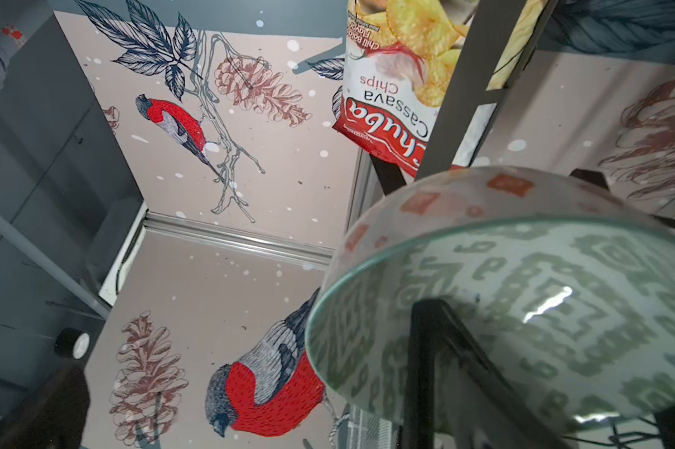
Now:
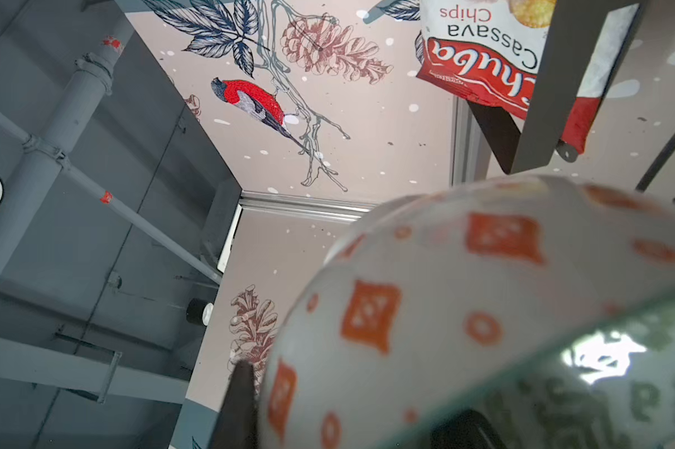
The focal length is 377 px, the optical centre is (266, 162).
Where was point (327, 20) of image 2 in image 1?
[261, 63]
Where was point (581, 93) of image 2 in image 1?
[455, 162]
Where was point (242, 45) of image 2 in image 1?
[176, 69]
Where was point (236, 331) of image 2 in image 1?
[124, 360]
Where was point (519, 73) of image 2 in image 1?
[413, 139]
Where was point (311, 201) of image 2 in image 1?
[218, 229]
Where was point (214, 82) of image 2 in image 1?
[139, 98]
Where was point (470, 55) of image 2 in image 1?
[378, 118]
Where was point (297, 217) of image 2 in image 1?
[202, 244]
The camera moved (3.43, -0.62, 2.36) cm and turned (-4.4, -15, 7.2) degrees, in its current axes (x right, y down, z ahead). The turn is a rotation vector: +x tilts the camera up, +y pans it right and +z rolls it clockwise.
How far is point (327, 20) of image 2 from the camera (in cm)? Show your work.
Same point in image 1: (261, 63)
Lens distortion: small, but non-square pixels can throw off triangulation
Estimated depth ≈ 52.5 cm
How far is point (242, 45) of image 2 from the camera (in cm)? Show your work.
Same point in image 1: (176, 69)
Lens distortion: small
Without the rotation = (176, 69) rotated by (4.4, 15, -7.2) degrees = (263, 47)
Disparity in x = 263 - 242 = 21 px
Pixels from centre = 263 - 266 = -3 px
Depth = (focal length * move right - pixels from centre * move ahead) / disparity = (377 * 3.43 - (-3) * 2.36) / 21 = (1293.11 - (-7.08)) / 21 = 1300.19 / 21 = 61.9 cm
